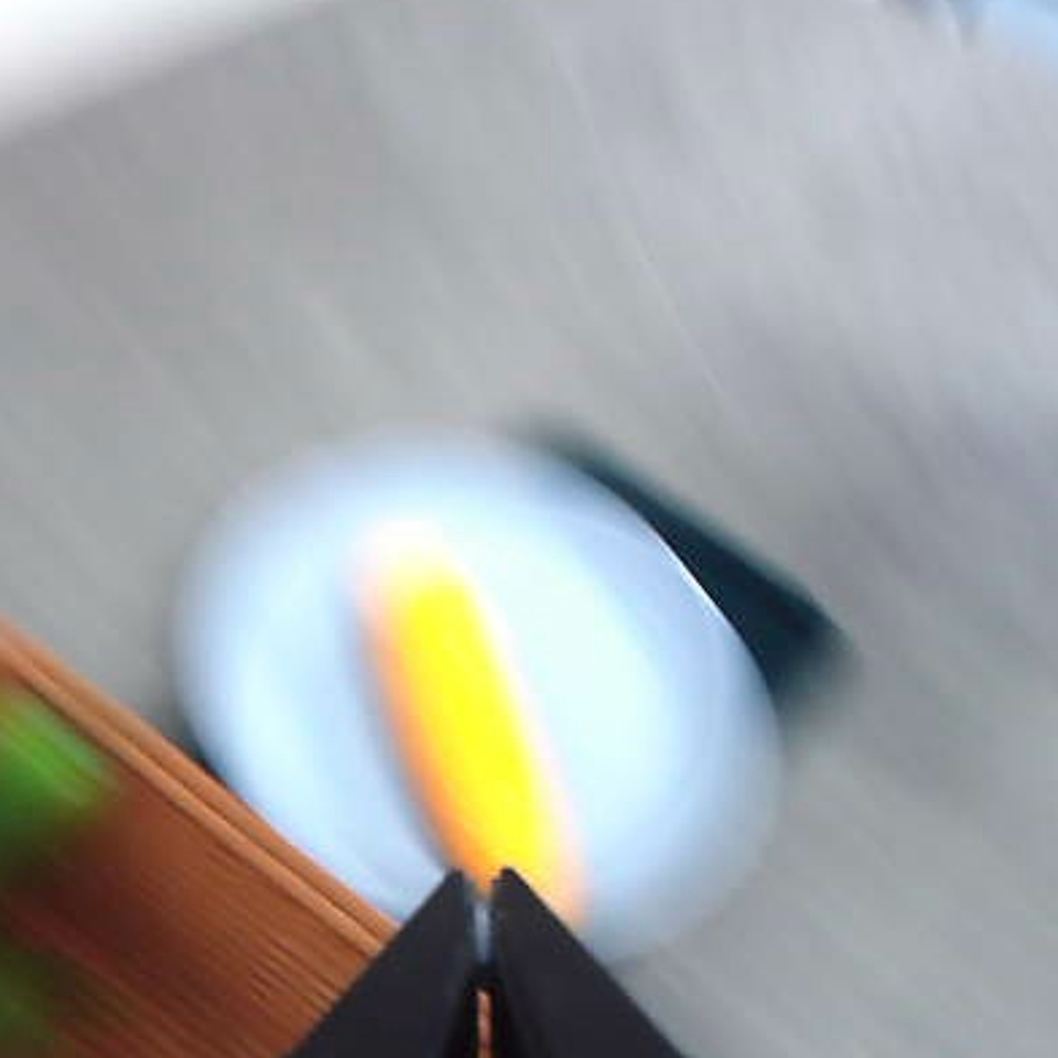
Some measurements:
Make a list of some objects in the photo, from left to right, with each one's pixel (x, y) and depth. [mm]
yellow banana: [465, 732], 436 mm
white plate: [657, 721], 468 mm

